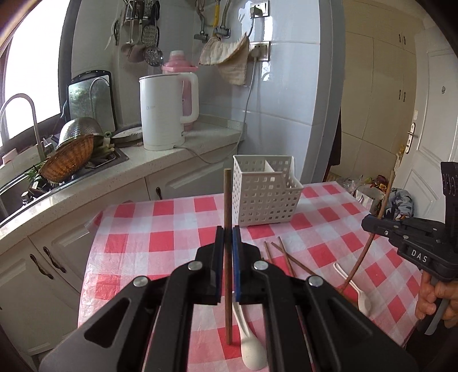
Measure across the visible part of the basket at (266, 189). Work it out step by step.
Real span ≈ 15.7 cm
Edges: (267, 155), (267, 223)
Span in pixels = 223 - 155 = 68 px
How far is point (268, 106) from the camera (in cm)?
61.8
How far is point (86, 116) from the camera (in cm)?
60.7
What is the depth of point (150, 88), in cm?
42.8
